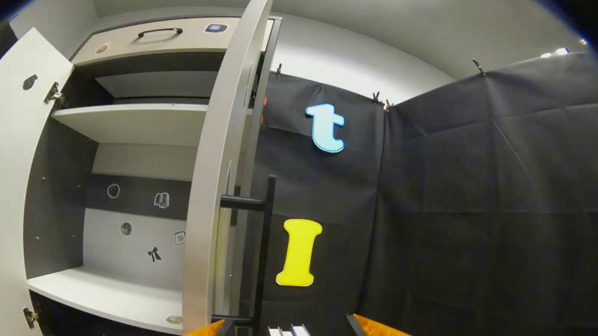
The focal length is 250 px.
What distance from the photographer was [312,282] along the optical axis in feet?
3.13

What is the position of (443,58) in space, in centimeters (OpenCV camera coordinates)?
(148.6, -136.8, 200.4)

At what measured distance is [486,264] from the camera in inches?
21.82

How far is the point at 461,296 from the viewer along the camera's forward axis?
0.58 metres

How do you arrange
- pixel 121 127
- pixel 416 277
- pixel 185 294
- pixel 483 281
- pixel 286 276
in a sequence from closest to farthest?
pixel 185 294 → pixel 121 127 → pixel 483 281 → pixel 416 277 → pixel 286 276

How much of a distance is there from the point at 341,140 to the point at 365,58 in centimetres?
119.7

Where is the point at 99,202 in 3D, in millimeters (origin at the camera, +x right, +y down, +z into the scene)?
(-565, 81, 526)

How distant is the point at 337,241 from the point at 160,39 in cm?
103.4

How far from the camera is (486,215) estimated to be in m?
0.62

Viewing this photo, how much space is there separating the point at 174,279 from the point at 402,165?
3.282 ft

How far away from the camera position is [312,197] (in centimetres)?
103.0

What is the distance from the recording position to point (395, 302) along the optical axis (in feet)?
2.66

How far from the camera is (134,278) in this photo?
49.5 centimetres

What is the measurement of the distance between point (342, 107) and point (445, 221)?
0.76 meters

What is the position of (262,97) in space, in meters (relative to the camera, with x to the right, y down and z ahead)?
(-0.061, -0.145, 0.420)

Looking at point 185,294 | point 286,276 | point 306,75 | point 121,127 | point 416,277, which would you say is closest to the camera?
point 185,294

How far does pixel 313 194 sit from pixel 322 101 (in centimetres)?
52.0

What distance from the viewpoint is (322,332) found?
2.951 feet

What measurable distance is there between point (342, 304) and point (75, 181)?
118.3cm

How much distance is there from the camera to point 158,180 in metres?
0.58

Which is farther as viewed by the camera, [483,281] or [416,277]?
[416,277]

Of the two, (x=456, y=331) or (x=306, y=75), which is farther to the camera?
(x=306, y=75)

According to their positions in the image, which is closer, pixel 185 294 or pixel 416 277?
pixel 185 294
